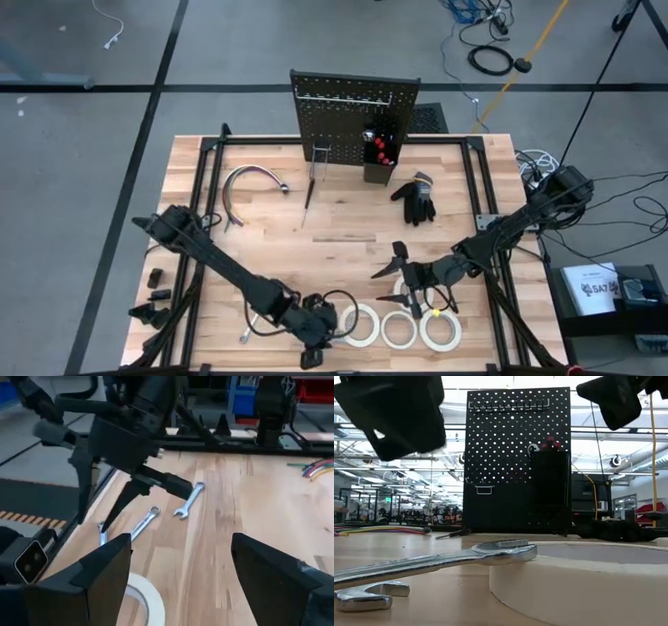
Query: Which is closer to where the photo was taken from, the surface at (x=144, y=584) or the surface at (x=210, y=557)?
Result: surface at (x=144, y=584)
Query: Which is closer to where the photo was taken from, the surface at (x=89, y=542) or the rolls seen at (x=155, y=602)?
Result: rolls seen at (x=155, y=602)
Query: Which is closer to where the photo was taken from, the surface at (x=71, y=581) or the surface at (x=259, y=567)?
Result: surface at (x=71, y=581)
